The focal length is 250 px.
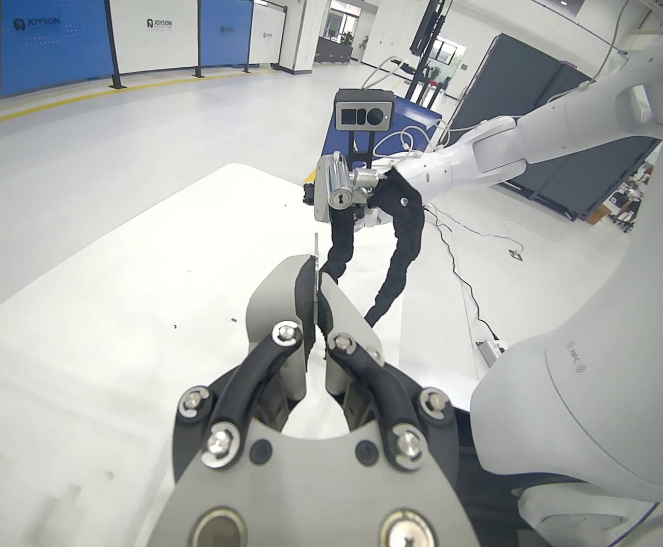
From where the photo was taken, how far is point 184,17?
286.5 centimetres

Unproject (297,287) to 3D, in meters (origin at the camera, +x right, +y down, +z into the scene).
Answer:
(-0.009, 0.005, 0.111)

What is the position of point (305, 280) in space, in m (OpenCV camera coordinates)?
(-0.006, 0.001, 0.119)

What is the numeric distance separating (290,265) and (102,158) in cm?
228.2

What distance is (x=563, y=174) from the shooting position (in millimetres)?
3347

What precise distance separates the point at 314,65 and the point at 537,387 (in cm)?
759.3

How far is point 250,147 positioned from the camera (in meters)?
2.317

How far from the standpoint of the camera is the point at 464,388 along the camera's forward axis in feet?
2.421

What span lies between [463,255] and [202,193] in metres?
2.073

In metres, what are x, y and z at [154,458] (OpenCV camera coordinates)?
(-0.161, 0.179, 0.231)

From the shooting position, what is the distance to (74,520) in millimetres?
185

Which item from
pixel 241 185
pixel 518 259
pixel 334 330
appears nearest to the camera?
pixel 334 330

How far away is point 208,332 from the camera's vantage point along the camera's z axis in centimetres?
38.0

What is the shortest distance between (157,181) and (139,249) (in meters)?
1.506

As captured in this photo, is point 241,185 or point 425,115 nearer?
point 241,185

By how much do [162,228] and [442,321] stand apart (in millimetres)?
1457

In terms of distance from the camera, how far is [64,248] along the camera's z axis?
110.4 centimetres

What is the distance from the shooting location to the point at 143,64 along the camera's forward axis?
2.722 metres

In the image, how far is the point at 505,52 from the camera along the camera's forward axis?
2.553 metres

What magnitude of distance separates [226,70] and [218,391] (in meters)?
5.706

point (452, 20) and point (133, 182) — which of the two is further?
point (452, 20)

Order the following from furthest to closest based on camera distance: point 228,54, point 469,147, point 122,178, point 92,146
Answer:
1. point 228,54
2. point 92,146
3. point 122,178
4. point 469,147

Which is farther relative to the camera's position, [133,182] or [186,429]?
[133,182]
